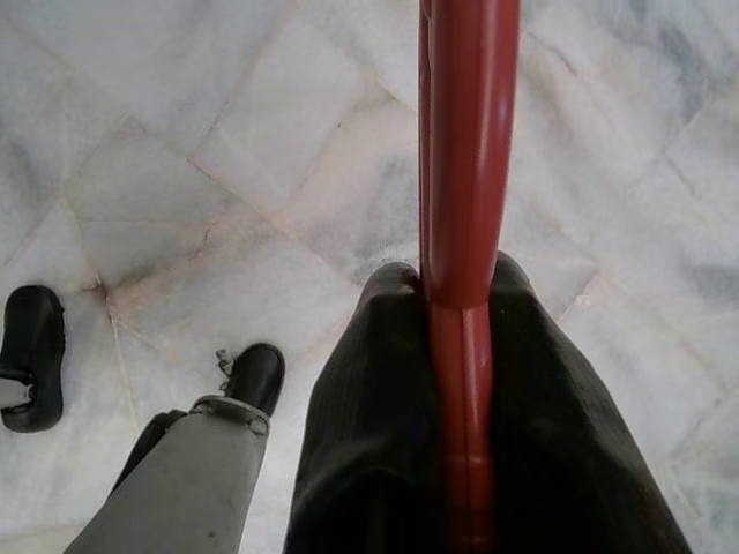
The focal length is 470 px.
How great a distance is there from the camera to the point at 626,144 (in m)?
0.70

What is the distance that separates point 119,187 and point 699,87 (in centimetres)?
86.4

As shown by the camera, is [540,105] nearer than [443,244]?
No

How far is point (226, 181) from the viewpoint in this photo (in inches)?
25.36

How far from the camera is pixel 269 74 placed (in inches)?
25.56

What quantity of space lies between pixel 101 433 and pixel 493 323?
0.71 meters

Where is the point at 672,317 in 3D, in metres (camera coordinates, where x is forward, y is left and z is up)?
(0.712, -0.461, -0.076)

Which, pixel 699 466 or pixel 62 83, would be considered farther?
pixel 699 466

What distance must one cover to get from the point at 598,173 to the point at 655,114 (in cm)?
12.9

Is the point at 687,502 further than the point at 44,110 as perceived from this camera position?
Yes

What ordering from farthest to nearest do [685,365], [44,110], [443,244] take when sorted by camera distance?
[685,365], [44,110], [443,244]

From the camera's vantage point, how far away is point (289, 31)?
2.137 ft

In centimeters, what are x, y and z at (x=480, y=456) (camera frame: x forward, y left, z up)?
(6.1, -1.4, -2.5)

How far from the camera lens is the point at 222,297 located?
25.32 inches

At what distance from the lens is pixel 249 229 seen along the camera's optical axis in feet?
2.12

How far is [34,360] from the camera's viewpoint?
587 millimetres

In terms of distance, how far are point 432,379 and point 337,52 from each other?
2.223ft

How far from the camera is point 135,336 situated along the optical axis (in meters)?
0.63

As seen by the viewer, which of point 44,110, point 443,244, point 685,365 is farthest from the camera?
point 685,365

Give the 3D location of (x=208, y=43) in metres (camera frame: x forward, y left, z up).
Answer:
(0.642, 0.224, 0.310)

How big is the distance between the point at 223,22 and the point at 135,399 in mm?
532

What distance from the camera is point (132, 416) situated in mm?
633

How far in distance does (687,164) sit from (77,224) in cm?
89.0
